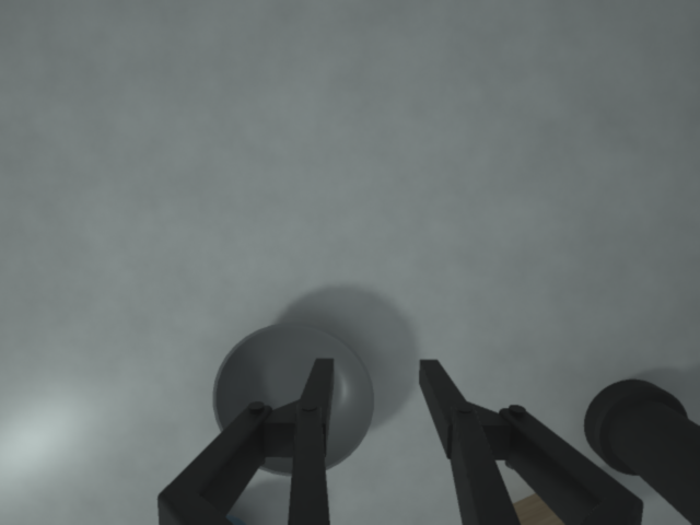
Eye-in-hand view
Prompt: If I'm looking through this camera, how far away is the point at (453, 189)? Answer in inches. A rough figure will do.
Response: 14 in

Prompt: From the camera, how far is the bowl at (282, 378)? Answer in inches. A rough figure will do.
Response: 15 in

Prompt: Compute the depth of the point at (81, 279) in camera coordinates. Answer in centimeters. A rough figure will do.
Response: 37 cm

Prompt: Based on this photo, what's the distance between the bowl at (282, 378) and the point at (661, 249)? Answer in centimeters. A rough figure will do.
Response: 38 cm

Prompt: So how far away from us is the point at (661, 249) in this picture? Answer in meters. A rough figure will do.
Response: 0.37 m

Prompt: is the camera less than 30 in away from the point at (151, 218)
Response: yes

